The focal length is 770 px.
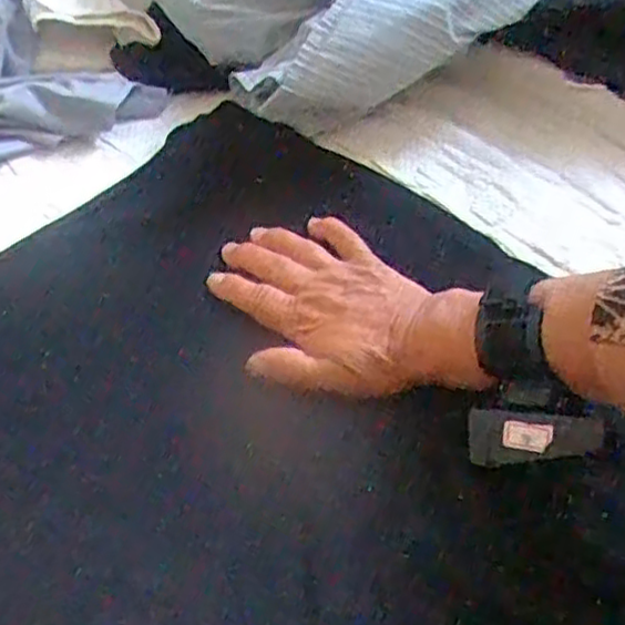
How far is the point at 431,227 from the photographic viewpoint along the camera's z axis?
0.53 metres

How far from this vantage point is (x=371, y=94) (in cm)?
55.1

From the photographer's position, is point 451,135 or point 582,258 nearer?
point 582,258

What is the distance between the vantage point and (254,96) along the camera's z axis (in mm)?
566

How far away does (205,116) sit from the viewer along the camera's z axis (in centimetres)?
58.8

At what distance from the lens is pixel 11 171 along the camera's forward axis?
21.16 inches

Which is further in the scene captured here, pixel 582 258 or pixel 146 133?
pixel 146 133

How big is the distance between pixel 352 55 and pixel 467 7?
88 millimetres

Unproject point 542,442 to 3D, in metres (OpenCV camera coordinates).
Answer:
(0.112, 0.063, 0.387)

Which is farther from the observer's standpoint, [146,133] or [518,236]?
[146,133]

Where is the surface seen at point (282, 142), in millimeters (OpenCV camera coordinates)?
(-23, -127, 568)

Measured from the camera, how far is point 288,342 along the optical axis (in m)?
0.47

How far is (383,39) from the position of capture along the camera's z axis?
50.9 cm

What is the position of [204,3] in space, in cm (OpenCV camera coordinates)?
(-8.3, -23.6, 57.2)

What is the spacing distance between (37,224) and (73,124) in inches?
3.16

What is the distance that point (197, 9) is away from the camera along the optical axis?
574 millimetres

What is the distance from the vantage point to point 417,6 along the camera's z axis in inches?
19.96

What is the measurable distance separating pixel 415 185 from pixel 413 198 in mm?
11

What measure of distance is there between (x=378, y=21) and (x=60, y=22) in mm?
269

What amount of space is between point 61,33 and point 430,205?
33.5 cm

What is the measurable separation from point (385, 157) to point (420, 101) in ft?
0.18
